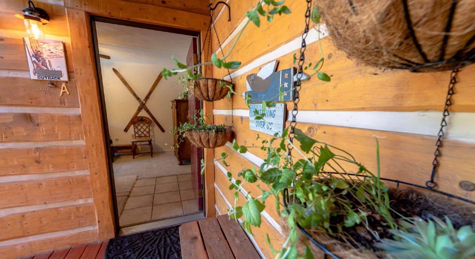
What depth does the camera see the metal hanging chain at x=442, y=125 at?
About 0.55 m.
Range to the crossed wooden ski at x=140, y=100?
Looks like 4.38 m.
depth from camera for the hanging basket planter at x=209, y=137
That's 1.31 m.
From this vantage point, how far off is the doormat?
Somewhere near 1.71 m.
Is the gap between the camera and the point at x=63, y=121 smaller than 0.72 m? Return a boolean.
False
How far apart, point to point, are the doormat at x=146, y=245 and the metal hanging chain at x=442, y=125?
I get 2.06 m.
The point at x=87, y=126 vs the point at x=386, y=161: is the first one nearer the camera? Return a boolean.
False
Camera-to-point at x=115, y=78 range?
The point at x=115, y=78 sits about 4.19 m away.
